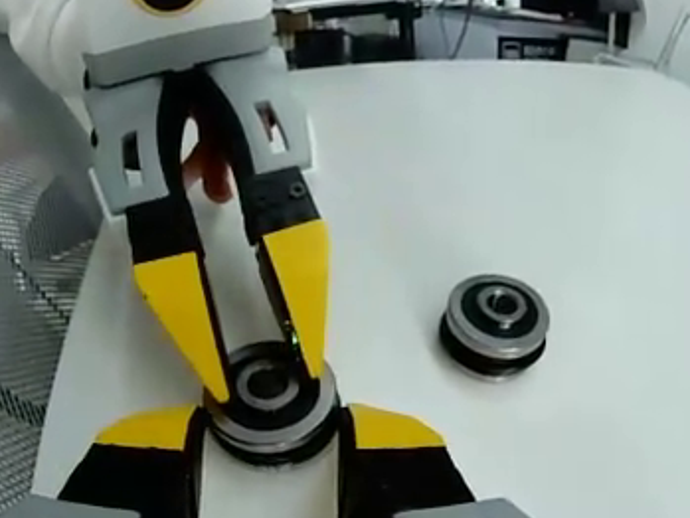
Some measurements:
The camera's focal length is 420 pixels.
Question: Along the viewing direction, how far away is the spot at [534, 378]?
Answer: The spot at [534, 378] sits about 14.7 cm away.

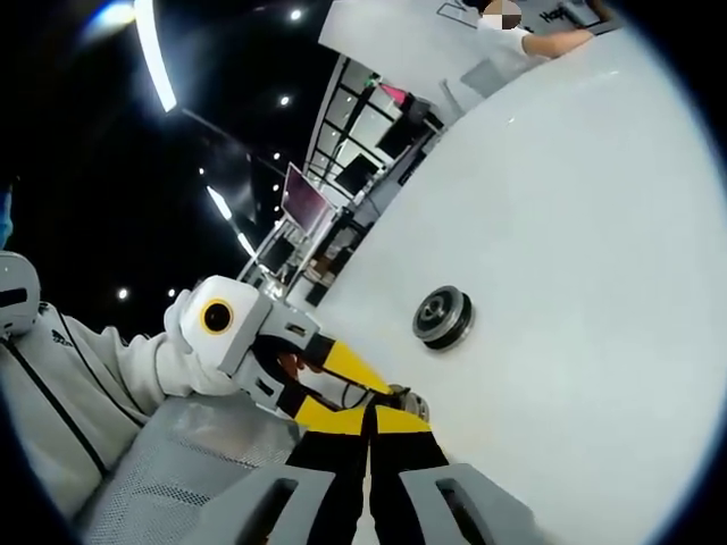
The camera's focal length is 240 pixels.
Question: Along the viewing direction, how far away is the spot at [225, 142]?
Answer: The spot at [225, 142] sits about 51.4 cm away.

